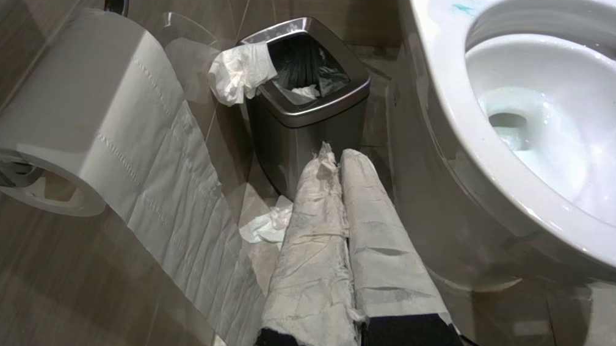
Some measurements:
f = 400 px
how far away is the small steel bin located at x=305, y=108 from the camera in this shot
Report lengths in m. The camera is 0.643 meters from the small steel bin located at x=305, y=108.
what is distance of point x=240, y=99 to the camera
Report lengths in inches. That's 26.1 inches.
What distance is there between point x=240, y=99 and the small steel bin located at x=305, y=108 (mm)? It comes to 112 millimeters.
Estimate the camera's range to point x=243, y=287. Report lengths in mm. 502 millimeters.
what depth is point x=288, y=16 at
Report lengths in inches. Maybe 45.6 inches.
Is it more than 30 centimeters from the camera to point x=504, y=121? yes
